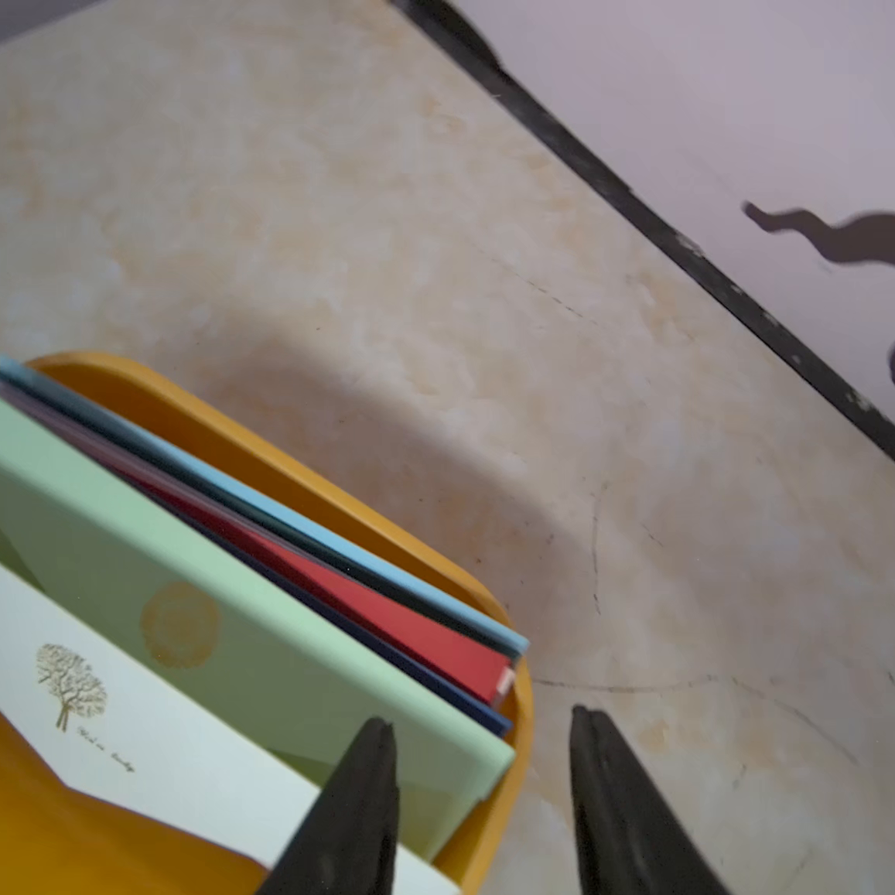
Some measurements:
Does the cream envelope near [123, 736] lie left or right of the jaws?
left
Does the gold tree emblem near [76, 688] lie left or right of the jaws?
left
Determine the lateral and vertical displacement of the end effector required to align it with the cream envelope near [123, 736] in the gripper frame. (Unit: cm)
10.2 left, 4.5 down
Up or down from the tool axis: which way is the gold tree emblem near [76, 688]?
down
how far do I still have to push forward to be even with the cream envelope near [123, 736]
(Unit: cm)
3.3
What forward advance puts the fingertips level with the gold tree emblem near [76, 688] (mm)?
39
